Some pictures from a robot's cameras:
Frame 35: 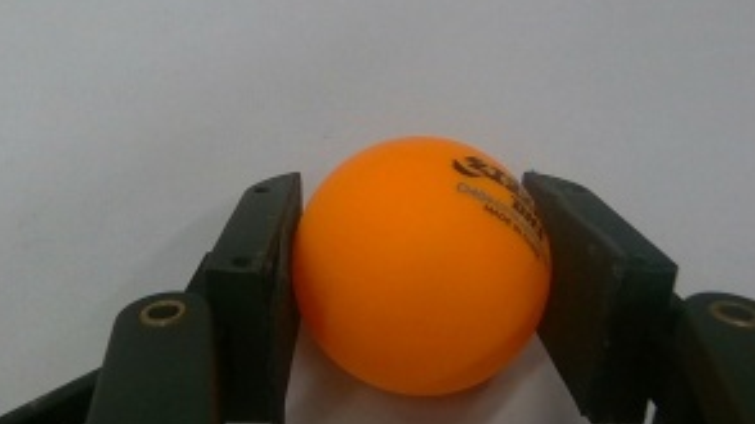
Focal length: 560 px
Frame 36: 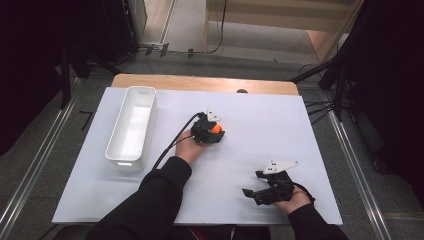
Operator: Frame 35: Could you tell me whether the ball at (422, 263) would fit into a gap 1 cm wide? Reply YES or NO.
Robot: NO.
